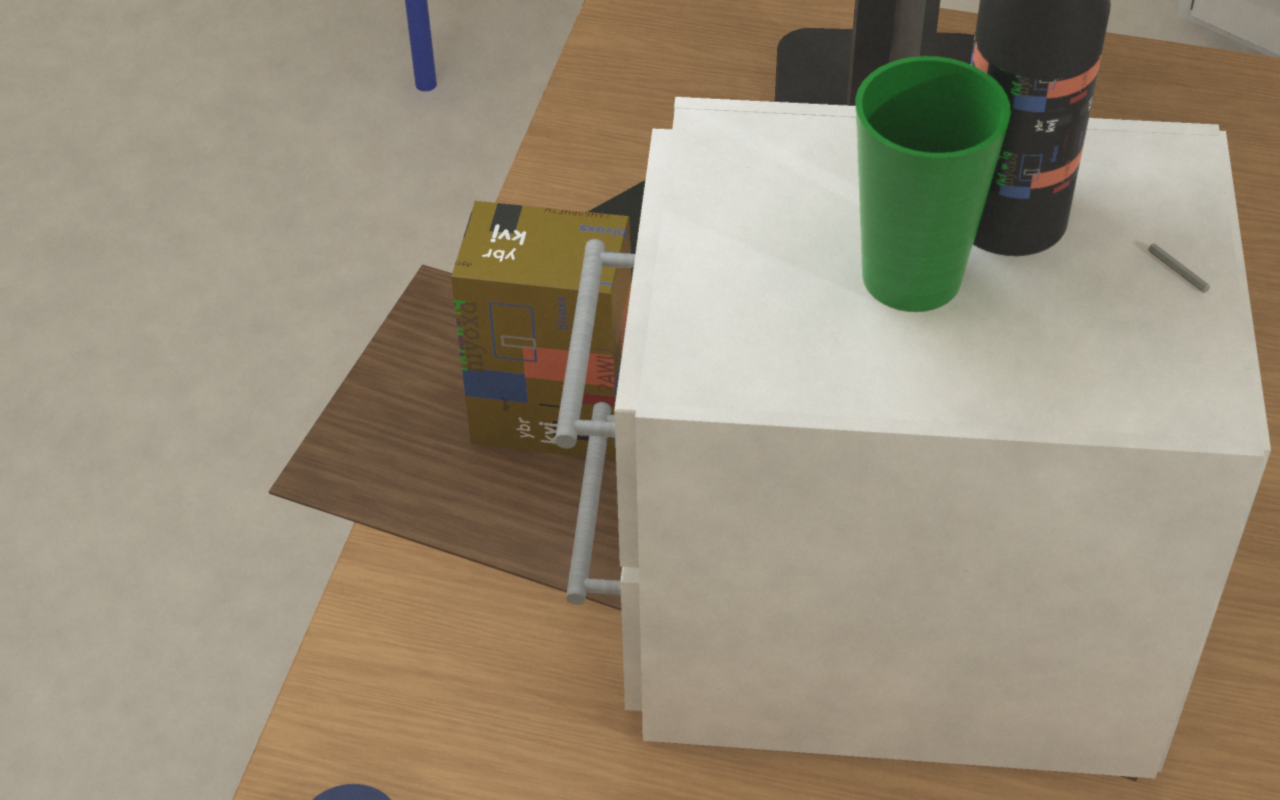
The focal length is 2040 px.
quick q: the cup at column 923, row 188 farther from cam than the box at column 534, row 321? no
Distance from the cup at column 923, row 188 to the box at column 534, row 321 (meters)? 0.36 meters
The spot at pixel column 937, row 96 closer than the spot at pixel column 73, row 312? yes
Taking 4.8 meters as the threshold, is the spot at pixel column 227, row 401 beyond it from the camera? no
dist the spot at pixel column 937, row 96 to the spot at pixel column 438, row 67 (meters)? 1.76 meters
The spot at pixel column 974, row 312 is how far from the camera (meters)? 1.01 meters
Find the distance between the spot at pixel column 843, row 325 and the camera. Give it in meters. 1.00 meters
